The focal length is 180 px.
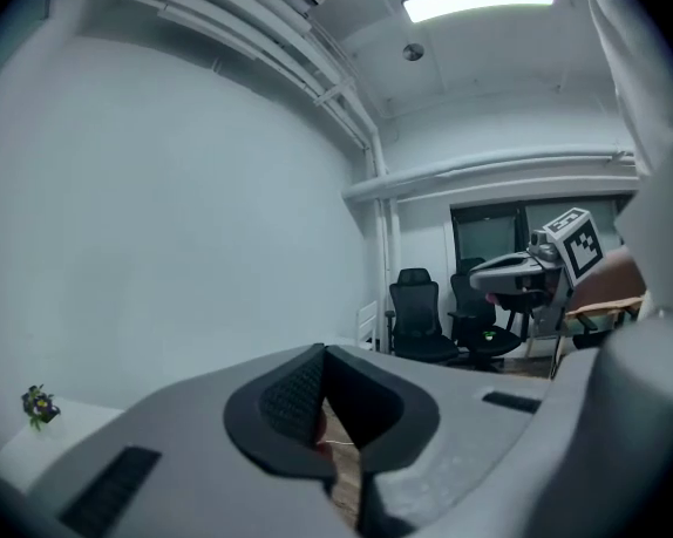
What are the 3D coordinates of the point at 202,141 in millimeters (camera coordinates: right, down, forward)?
(-799, -768, 737)

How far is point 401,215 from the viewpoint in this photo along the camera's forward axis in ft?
7.151

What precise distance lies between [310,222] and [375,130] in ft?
4.750

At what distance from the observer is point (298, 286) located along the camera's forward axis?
4.557ft

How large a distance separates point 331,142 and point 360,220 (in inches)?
44.28

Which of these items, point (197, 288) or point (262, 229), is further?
point (262, 229)

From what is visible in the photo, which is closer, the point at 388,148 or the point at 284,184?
the point at 284,184

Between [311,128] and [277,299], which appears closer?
[277,299]

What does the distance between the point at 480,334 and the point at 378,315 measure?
1190 millimetres

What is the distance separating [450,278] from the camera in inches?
67.12

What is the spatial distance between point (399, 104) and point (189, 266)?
10.196 feet

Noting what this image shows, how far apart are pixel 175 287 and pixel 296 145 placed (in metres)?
1.518

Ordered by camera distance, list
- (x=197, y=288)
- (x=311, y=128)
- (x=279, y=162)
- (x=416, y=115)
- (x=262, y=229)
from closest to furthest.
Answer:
(x=197, y=288) → (x=262, y=229) → (x=279, y=162) → (x=311, y=128) → (x=416, y=115)

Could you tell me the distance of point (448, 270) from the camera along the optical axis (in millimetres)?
1882

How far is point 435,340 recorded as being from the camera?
1.441m

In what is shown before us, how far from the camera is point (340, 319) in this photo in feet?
6.183

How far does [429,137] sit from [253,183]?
2184 mm

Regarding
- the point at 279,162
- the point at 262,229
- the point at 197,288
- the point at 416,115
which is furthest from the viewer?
the point at 416,115

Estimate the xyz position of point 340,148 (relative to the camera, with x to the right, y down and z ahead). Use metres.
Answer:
(0.075, -1.643, 2.105)

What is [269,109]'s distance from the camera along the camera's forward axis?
1.135 m

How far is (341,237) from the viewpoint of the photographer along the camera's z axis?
6.514ft

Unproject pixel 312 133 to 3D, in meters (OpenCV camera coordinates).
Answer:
(-0.246, -1.494, 1.619)

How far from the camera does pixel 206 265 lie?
818 mm
